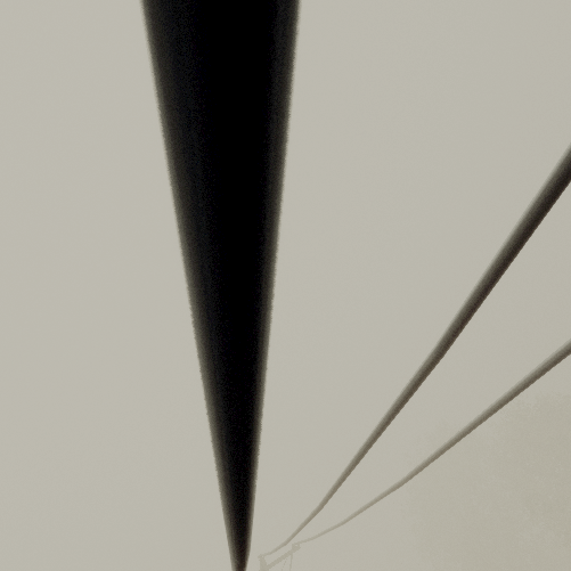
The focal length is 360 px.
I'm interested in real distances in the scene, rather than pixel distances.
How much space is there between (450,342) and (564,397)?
33.7 metres

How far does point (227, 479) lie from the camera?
666 mm

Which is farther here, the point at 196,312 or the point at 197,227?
the point at 196,312

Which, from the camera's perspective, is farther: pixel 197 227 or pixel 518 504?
pixel 518 504

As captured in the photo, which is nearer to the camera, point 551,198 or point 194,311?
point 194,311

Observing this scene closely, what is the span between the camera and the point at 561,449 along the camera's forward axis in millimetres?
25066

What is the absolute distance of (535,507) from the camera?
26.0 metres

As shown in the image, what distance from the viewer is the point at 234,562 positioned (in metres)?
1.47

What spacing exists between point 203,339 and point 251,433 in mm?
233

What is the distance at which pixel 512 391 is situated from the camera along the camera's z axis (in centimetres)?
307

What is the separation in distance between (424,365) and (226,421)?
181cm

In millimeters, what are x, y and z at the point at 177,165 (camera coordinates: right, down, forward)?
(-66, -73, 229)

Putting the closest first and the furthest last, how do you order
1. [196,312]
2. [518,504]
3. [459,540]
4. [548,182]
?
[196,312] < [548,182] < [459,540] < [518,504]

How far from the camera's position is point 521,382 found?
9.76 feet

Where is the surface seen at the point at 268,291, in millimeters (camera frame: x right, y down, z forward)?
(-16, 5, 336)

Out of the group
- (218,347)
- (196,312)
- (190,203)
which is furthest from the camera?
(218,347)

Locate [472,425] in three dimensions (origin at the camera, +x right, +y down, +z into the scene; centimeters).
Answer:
(193, 145, 362)

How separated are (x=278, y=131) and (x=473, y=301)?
165 cm

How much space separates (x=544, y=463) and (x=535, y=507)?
338 centimetres

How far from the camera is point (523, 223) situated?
1307 mm
